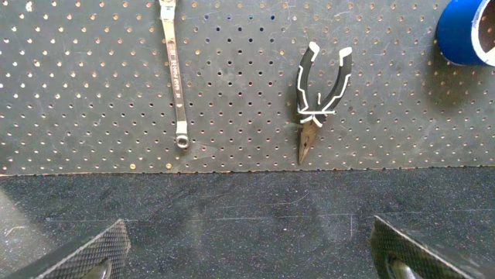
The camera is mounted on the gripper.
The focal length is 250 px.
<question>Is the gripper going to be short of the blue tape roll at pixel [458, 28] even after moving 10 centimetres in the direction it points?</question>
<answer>yes</answer>
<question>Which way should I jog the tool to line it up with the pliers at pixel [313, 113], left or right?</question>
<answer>Right, no doubt.</answer>
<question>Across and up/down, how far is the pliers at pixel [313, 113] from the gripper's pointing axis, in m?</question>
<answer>The sideways and vertical offset from the gripper's axis to the pliers at pixel [313, 113] is 0.071 metres right and 0.032 metres down.</answer>
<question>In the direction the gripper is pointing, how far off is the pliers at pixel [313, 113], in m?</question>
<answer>It's 0.218 metres.</answer>
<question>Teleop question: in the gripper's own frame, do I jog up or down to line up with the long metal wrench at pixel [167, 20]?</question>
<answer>It's up.</answer>
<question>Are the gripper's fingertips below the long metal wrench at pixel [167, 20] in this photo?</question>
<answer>Yes.</answer>
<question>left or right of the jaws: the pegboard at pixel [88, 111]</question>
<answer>It's left for the pegboard at pixel [88, 111].</answer>
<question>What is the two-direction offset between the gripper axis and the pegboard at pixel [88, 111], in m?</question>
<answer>Move the gripper 0.220 metres left and 0.040 metres down.</answer>
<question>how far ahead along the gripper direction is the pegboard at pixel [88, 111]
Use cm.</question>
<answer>22.9 centimetres more.</answer>
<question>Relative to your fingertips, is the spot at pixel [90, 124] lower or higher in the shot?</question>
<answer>The spot at pixel [90, 124] is higher in the shot.</answer>
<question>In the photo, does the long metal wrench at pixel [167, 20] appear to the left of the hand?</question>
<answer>yes</answer>
